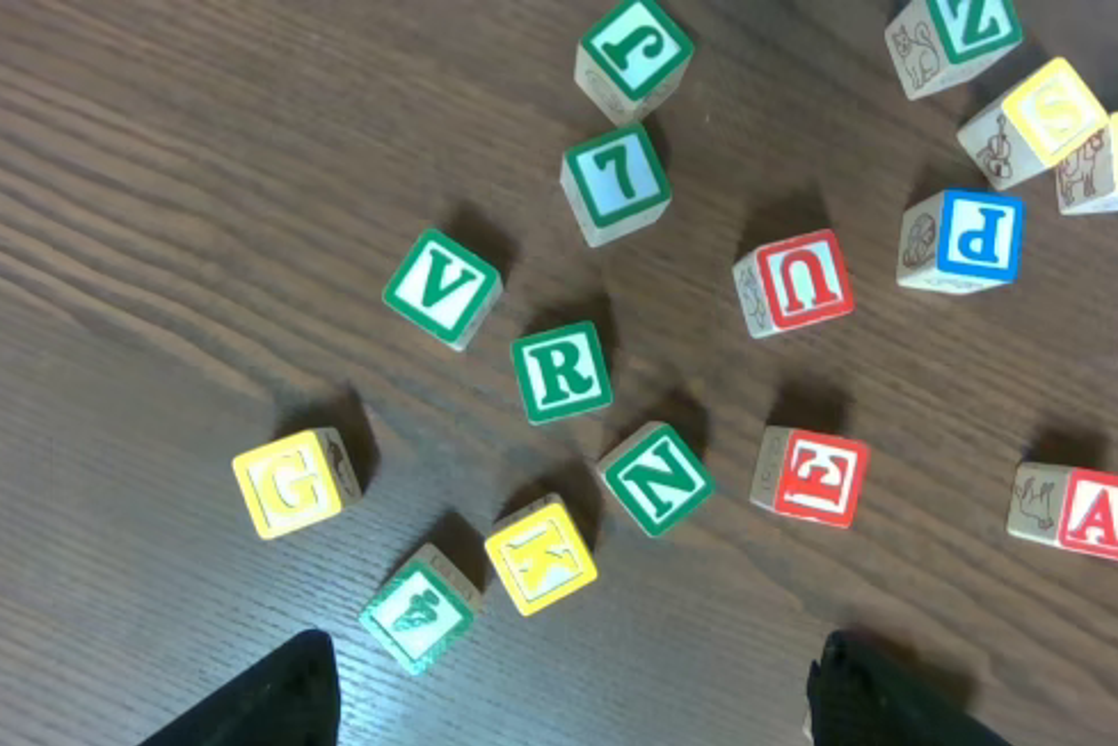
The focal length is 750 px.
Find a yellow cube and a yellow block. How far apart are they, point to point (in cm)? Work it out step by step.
Yellow cube: at (536, 548), depth: about 25.5 cm
Yellow block: at (1055, 110), depth: about 26.3 cm
Difference in the image plane: about 24.1 cm
Depth difference = 26.3 - 25.5 = 0.8 cm
Total distance = sqrt(difference in the image plane^2 + depth difference^2) = sqrt(24.1^2 + 0.8^2) = 24.1 cm
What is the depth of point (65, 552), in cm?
27.8
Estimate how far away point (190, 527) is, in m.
0.28
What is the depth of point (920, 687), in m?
0.08
